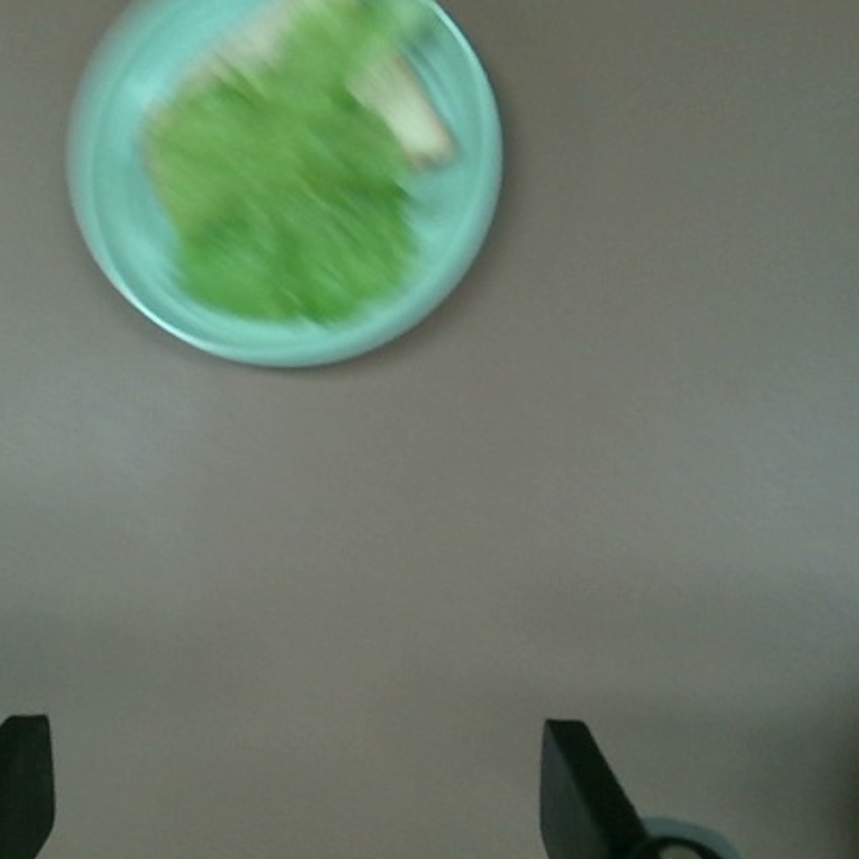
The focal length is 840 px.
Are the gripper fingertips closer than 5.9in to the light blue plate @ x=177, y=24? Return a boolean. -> False
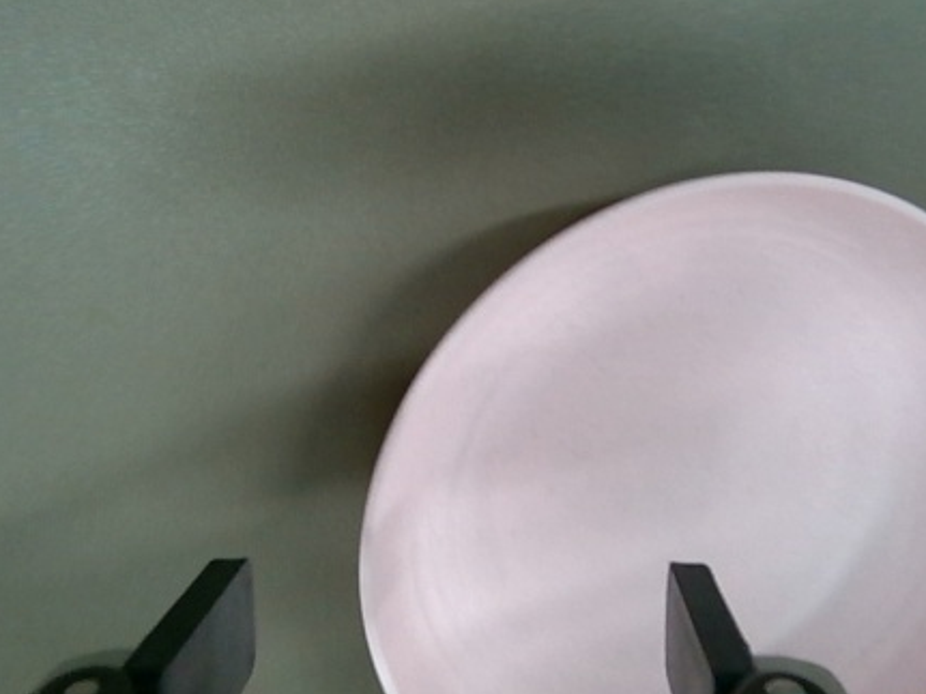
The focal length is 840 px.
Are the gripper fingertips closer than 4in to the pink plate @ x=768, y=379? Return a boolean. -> False
